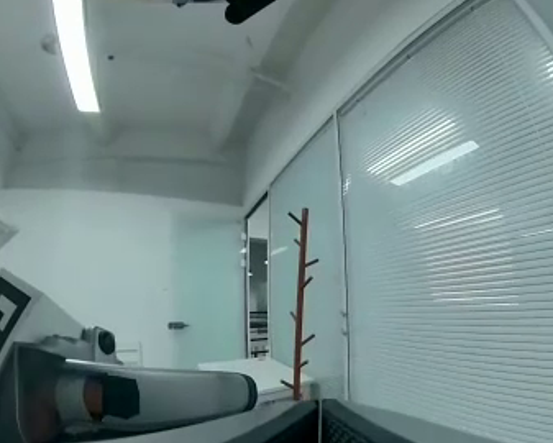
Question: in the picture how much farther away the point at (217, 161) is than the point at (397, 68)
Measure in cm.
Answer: roughly 240 cm

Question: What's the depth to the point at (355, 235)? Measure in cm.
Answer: roughly 118 cm

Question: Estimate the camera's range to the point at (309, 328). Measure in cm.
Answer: roughly 142 cm

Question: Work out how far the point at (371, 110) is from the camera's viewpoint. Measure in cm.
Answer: roughly 123 cm

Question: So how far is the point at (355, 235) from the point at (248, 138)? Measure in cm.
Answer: roughly 283 cm

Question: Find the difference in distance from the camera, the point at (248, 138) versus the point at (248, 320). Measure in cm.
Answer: roughly 69 cm

